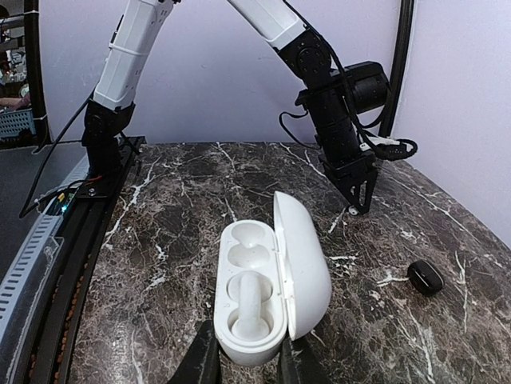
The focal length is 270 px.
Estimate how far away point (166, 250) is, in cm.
33.1
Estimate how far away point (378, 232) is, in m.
0.395
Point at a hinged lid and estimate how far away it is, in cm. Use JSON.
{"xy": [306, 282], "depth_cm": 7.8}
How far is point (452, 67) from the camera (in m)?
0.501
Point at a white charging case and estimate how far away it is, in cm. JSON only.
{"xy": [274, 282], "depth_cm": 9.1}
